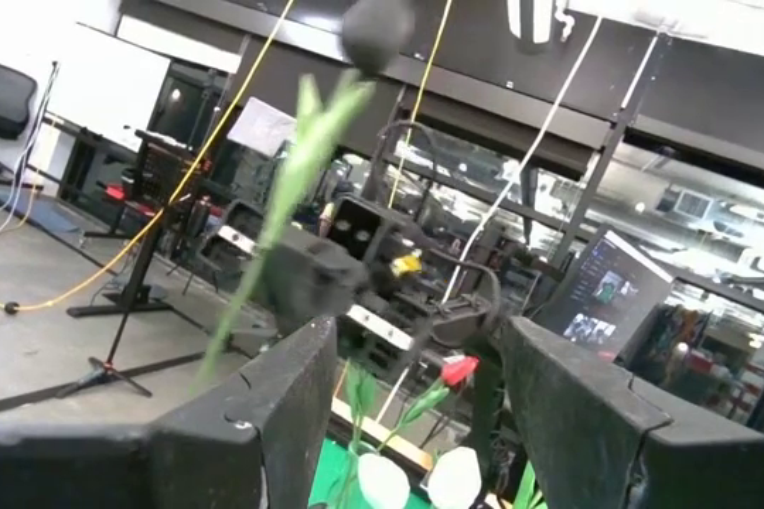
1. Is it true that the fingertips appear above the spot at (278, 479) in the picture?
Yes.
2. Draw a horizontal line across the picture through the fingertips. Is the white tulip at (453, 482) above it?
No.
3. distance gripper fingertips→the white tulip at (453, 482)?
Around 9.4 inches to the white tulip at (453, 482).
